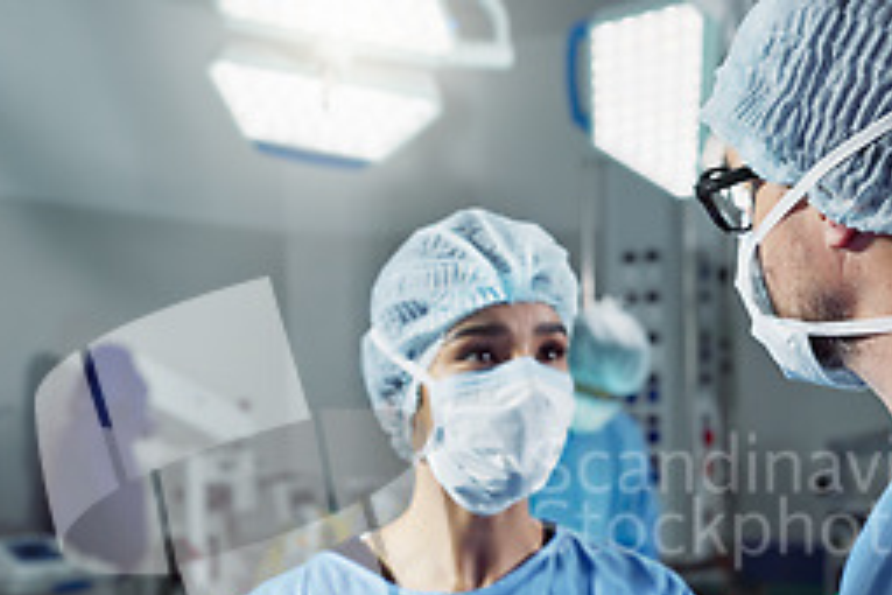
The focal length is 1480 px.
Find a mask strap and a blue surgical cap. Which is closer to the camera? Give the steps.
Mask strap: pixel (879, 131), depth: about 103.6 cm
Blue surgical cap: pixel (452, 295), depth: about 141.2 cm
Depths: 103.6 < 141.2
Closer: mask strap
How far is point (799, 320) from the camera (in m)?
1.114
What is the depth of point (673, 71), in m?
1.688
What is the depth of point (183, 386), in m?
1.555
